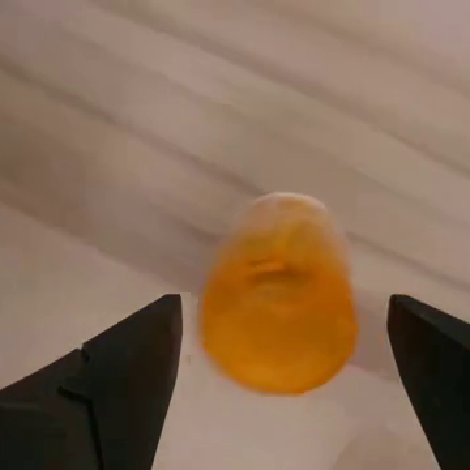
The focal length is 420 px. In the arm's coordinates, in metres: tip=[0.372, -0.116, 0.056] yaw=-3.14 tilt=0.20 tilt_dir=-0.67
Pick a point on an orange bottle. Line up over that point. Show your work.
Orange bottle: at (277, 293)
Where the gripper would land: (290, 310)
Error right in the picture ≈ -0.003 m
Error up in the picture ≈ 0.009 m
Picture right, in the arm's axes = (cos(yaw), sin(yaw)) = (cos(-3.14), sin(-3.14)) = (-1.000, -0.002)
Picture up, in the arm's axes = (-sin(yaw), cos(yaw)) = (0.002, -1.000)
Move = error right * picture right + error up * picture up = -0.003 * (-1.000, -0.002) + 0.009 * (0.002, -1.000) = (0.003, -0.009) m
New position = tip + move = (0.372, -0.116) + (0.003, -0.009) = (0.375, -0.125) m
Length of the move = sqrt(0.003^2 + (-0.009)^2) = 0.009 m
Lined up before the move (within 0.02 m)? 0.009 < 0.02, so yes
